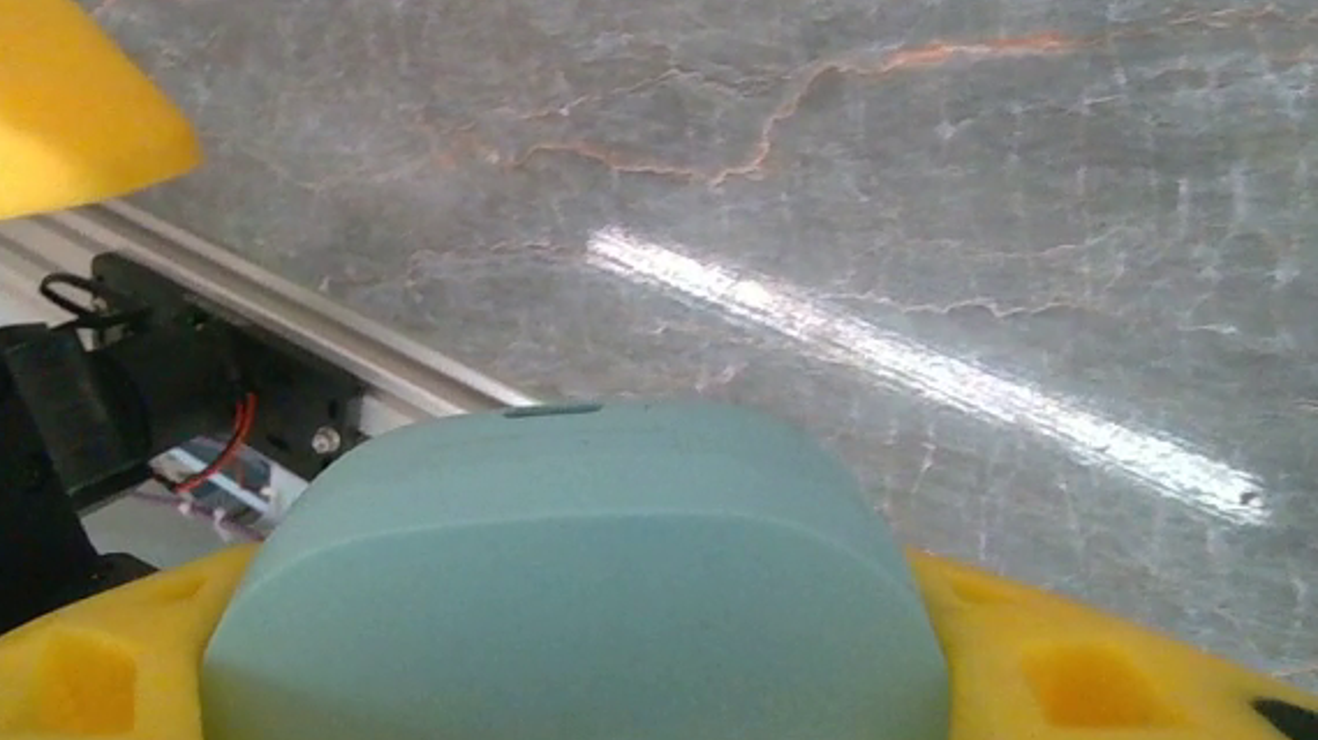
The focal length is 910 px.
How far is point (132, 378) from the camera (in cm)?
42.7
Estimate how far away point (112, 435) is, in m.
0.415
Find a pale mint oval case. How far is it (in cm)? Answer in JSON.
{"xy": [616, 611], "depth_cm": 6.1}
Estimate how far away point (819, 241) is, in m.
0.319
